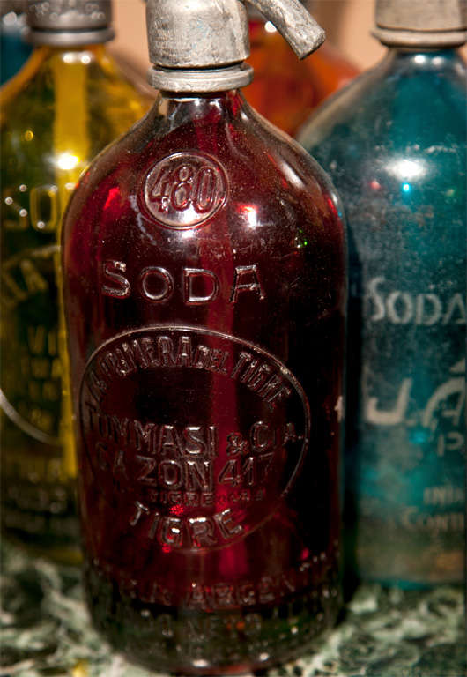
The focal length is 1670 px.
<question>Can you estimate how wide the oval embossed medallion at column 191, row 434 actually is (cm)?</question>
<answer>8.7 cm.</answer>
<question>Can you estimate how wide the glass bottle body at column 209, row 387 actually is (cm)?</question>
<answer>10.2 cm.</answer>
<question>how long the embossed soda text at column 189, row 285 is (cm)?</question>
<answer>6.0 cm.</answer>
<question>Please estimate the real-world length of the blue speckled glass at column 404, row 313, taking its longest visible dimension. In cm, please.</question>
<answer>22.8 cm.</answer>
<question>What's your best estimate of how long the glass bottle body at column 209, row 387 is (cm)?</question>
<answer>22.5 cm.</answer>
